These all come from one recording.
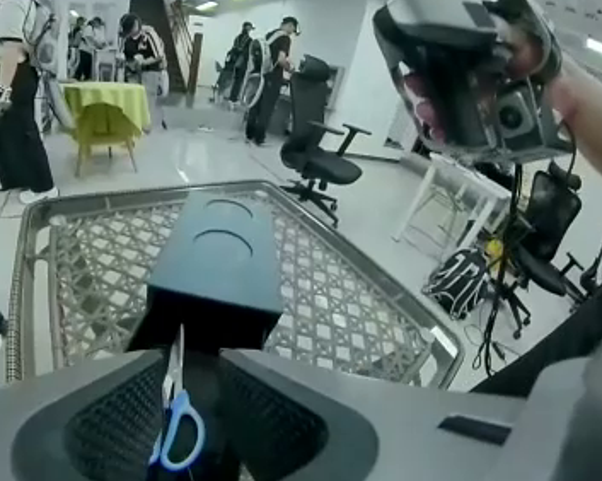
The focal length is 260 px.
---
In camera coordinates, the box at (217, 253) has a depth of 0.32 meters.
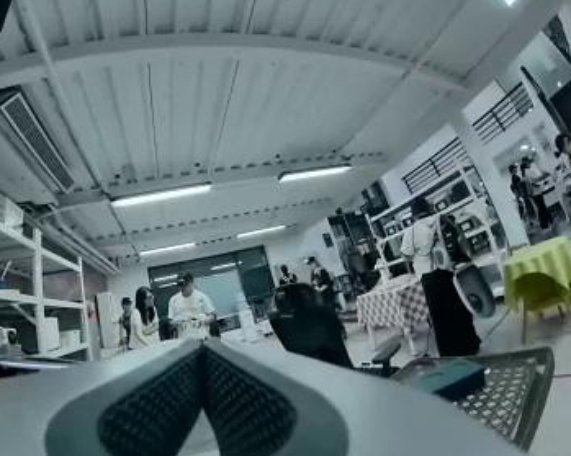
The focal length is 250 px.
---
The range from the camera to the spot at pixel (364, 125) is 3.17 meters.
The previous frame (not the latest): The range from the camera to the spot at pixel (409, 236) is 2.50 meters.
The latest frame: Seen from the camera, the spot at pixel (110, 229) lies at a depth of 3.67 meters.
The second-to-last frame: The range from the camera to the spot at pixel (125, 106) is 1.30 meters.
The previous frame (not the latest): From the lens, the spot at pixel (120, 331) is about 0.25 meters away.
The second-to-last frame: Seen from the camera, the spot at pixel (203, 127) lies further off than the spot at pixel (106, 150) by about 1.55 meters.
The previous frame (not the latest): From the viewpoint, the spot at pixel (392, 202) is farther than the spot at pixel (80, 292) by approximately 2.84 meters.
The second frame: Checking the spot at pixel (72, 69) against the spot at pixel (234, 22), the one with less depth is the spot at pixel (72, 69).
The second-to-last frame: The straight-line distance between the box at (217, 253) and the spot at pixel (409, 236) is 2.46 meters.
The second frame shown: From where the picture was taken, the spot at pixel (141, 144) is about 2.16 meters away.
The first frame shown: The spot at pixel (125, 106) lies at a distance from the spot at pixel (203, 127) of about 2.36 meters.
